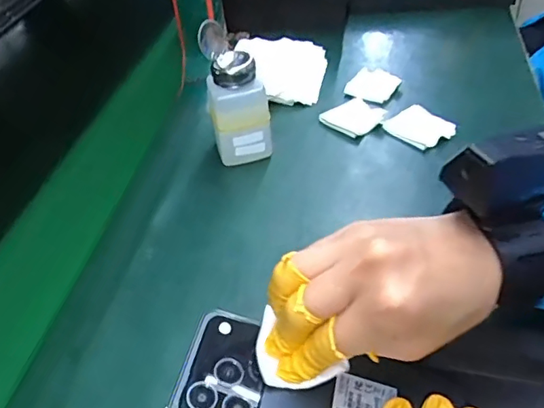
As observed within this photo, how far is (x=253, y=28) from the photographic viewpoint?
70.8 centimetres

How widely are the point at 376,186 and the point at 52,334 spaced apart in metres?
0.305

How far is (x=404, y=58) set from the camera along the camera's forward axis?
0.630 metres

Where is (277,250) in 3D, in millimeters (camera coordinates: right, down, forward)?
(4, 41, 439)

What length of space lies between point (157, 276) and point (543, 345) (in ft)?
0.888

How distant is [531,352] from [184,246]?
0.874 feet

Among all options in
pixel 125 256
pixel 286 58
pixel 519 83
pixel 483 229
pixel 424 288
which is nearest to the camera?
pixel 424 288

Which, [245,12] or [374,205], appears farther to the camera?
[245,12]

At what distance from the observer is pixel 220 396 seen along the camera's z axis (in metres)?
0.279

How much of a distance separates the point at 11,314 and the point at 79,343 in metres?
0.062

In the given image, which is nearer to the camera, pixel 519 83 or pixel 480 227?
pixel 480 227

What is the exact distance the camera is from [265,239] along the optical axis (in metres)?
0.452

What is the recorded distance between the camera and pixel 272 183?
497mm

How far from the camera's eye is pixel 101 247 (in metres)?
0.447

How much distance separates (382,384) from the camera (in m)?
0.301

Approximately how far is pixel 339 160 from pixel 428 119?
101 mm

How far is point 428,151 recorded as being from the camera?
49.6 centimetres

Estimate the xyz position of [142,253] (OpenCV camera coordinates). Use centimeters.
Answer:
(-11.2, 4.3, 42.7)

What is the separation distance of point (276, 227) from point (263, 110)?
109 mm

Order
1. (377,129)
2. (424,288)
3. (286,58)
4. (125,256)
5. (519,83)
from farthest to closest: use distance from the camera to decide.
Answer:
(286,58) > (519,83) > (377,129) > (125,256) > (424,288)

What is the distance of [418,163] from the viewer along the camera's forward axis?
1.600 feet

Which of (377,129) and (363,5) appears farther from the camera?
(363,5)

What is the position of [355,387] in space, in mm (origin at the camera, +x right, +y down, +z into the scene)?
(48, 107, 299)
